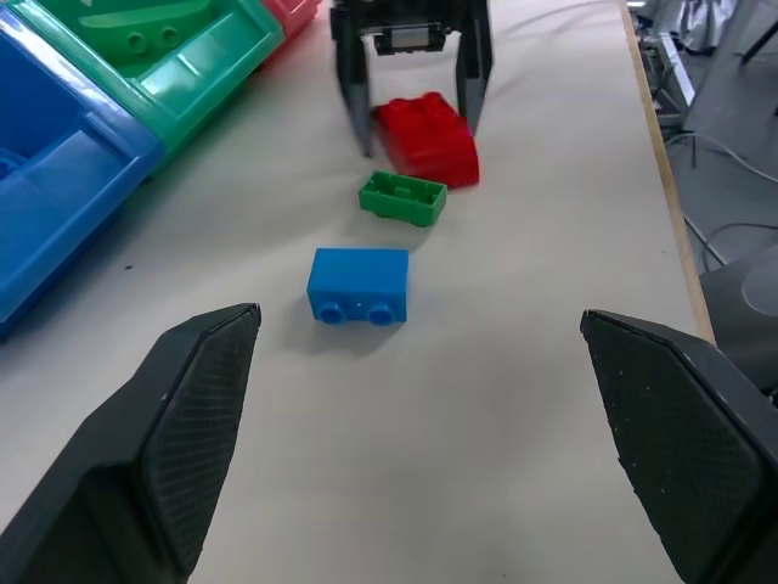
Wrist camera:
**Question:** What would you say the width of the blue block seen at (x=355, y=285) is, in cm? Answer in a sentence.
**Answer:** A gripper closing on the blue block seen at (x=355, y=285) needs an opening of about 3.2 centimeters.

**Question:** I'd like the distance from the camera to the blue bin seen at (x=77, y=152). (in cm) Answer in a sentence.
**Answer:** Looking through the camera, the blue bin seen at (x=77, y=152) is about 16.9 centimeters away.

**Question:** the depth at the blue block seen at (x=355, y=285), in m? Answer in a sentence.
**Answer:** Looking through the camera, the blue block seen at (x=355, y=285) is about 0.155 meters away.

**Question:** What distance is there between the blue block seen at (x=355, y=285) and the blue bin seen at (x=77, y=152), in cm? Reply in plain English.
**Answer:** Straight-line distance, the blue block seen at (x=355, y=285) to the blue bin seen at (x=77, y=152): 11.2 centimeters.

